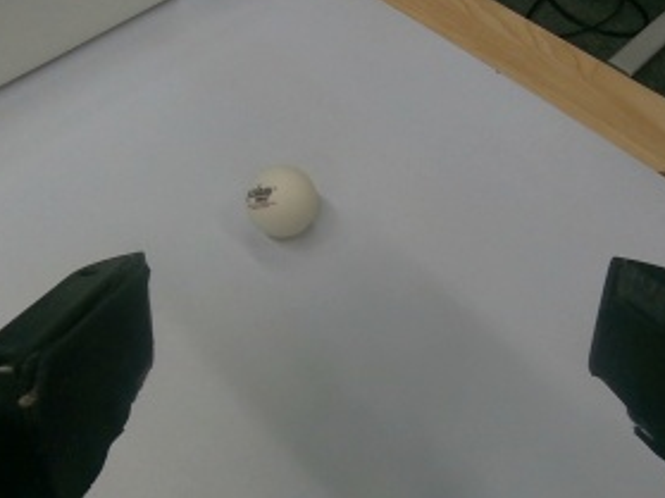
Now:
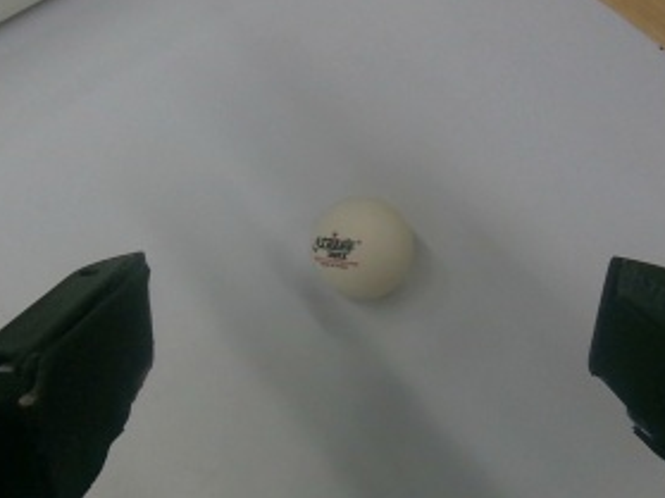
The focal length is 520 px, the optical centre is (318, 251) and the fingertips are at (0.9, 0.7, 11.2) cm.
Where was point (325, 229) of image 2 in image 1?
[254, 184]
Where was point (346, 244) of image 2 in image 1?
[267, 191]
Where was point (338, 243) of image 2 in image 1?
[261, 191]
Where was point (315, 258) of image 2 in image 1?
[248, 205]
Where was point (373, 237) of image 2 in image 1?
[287, 188]
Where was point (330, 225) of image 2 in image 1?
[257, 183]
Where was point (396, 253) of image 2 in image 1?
[304, 201]
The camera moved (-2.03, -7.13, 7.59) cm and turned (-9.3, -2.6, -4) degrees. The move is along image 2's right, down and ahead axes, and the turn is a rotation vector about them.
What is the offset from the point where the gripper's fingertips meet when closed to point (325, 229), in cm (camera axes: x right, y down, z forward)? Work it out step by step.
Match in image 1: (254, 184)
Lens distortion: small
Corrected for the turn = (254, 184) rotated by (9.3, 2.6, 4) degrees = (284, 92)
Disparity in y = 92 - 229 = -137 px
Pixels from centre = 92 - 251 = -159 px
Depth = (focal length * move down - pixels from centre * move ahead) / disparity = (520 * (-7.13) - (-159) * 7.59) / (-137) = (-3707.6 - (-1206.81)) / (-137) = -2500.79 / (-137) = 18.3 cm
Right of the camera = (x - centre x) * depth / focal length = (325 - 318) * 18.3 / 520 = 0.2 cm
Down from the camera = (y - centre y) * depth / focal length = (229 - 251) * 18.3 / 520 = -0.8 cm
Offset = (right, down, depth) - fingertips = (0.2, -0.8, 18.3) - (0.9, 0.7, 11.2) = (-0.7, -1.5, 7.1) cm
Between the fingers? no
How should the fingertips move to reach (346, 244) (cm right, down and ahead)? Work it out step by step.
Match in image 1: (267, 191)
Lens distortion: small
Corrected for the turn = (267, 191) rotated by (9.3, 2.6, 4) degrees = (297, 101)
Disparity in y = 101 - 244 = -143 px
Pixels from centre = 101 - 251 = -150 px
Depth = (focal length * move down - pixels from centre * move ahead) / disparity = (520 * (-7.13) - (-150) * 7.59) / (-143) = (-3707.6 - (-1138.5)) / (-143) = -2569.1 / (-143) = 18.0 cm
Right of the camera = (x - centre x) * depth / focal length = (346 - 318) * 18.0 / 520 = 1.0 cm
Down from the camera = (y - centre y) * depth / focal length = (244 - 251) * 18.0 / 520 = -0.2 cm
Offset = (right, down, depth) - fingertips = (1.0, -0.2, 18.0) - (0.9, 0.7, 11.2) = (0.1, -0.9, 6.8) cm
Between the fingers? no
